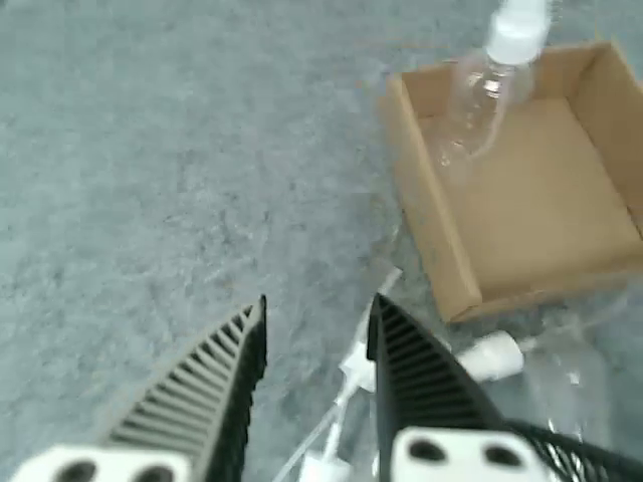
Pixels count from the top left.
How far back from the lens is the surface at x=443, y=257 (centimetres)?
Maybe 25.4 centimetres.
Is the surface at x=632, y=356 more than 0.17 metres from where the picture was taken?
yes
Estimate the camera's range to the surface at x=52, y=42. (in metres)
Looks like 0.360 metres.
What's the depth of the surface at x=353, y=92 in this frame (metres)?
Estimated at 0.339 metres.
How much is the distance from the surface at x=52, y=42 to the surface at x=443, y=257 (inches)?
The distance is about 13.6 inches.
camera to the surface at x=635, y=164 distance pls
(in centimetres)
Looks like 30.2 centimetres.
